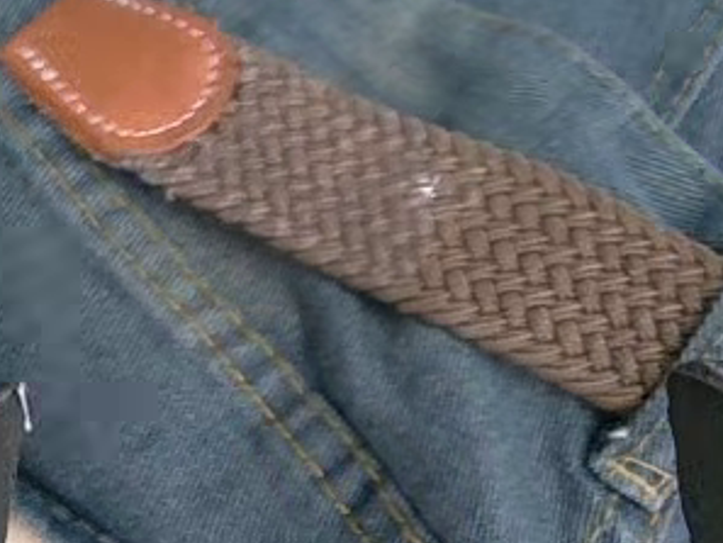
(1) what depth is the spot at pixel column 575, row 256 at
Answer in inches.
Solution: 5.9 inches
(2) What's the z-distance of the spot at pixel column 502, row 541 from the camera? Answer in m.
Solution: 0.138 metres
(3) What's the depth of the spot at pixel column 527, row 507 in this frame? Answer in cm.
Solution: 14.0 centimetres
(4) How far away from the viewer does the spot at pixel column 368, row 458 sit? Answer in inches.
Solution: 5.6 inches
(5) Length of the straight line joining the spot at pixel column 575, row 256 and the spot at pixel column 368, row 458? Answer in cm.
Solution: 4.4 centimetres
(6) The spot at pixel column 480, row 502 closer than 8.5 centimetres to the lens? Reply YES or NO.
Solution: NO
